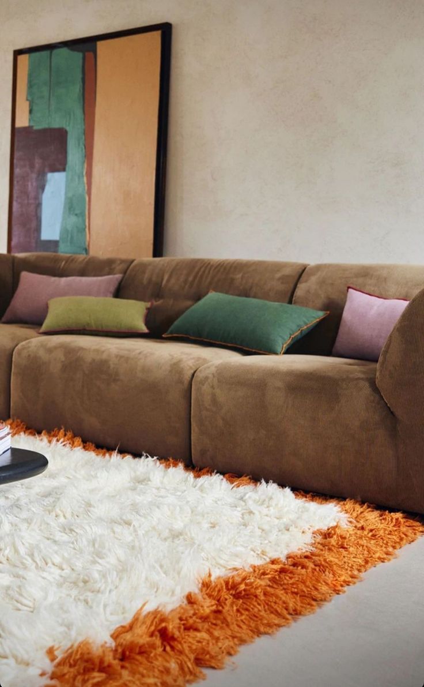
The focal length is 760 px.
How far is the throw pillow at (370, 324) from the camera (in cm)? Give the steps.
Edges: (376, 296), (360, 360)
Real size ≈ 25.1 cm
Apparent size = √((376 - 360)² + (360 - 296)²) = 66 px
Depth = focal length × real size / apparent size = 760 × 25.1 / 66 = 289.0 cm
